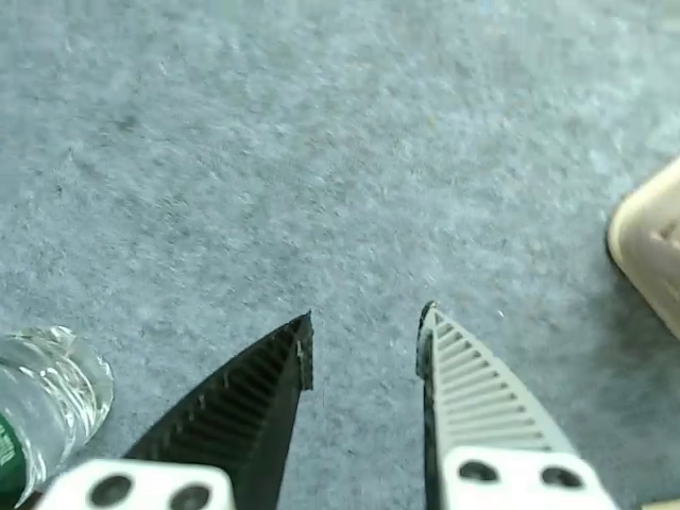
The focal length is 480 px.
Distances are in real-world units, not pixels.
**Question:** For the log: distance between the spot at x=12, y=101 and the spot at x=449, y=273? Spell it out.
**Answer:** twenty centimetres

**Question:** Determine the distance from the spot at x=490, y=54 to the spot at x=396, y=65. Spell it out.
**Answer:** three centimetres

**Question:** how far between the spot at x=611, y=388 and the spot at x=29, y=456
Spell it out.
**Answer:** twenty-three centimetres

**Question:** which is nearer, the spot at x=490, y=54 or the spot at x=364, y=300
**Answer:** the spot at x=490, y=54

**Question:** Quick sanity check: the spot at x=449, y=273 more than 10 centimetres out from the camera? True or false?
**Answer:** true

